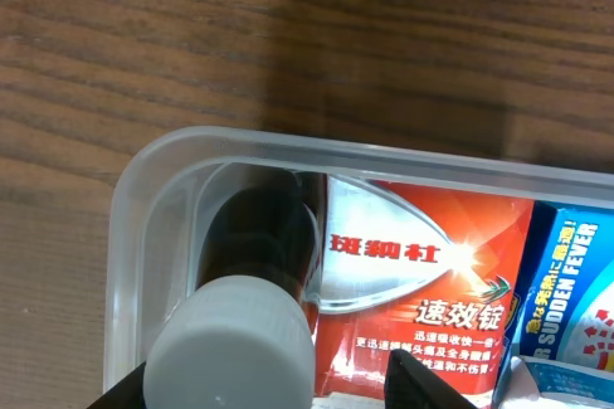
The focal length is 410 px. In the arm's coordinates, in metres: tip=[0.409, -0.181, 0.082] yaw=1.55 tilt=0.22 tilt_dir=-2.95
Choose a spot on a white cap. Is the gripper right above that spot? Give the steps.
White cap: at (230, 365)
Spot straight below the gripper: (278, 254)
Offset right in the image ≈ -0.004 m
Offset up in the image ≈ 0.018 m, ignoring height (the point only appears below the landing spot because of the viewpoint)
Image right, in the arm's axes = (cos(yaw), sin(yaw)) = (cos(1.55), sin(1.55)) = (0.021, 1.000)
Image up, in the arm's axes = (-sin(yaw), cos(yaw)) = (-1.000, 0.021)
Move = offset right · image right + offset up · image up = -0.004 · (0.021, 1.000) + 0.018 · (-1.000, 0.021) = (-0.018, -0.004) m
Target = tip + move = (0.409, -0.181) + (-0.018, -0.004) = (0.391, -0.185) m
Length of the move = √((-0.018)² + (-0.004)²) = 0.018 m
Lined up (within 0.02 m)? 0.018 < 0.02, so yes
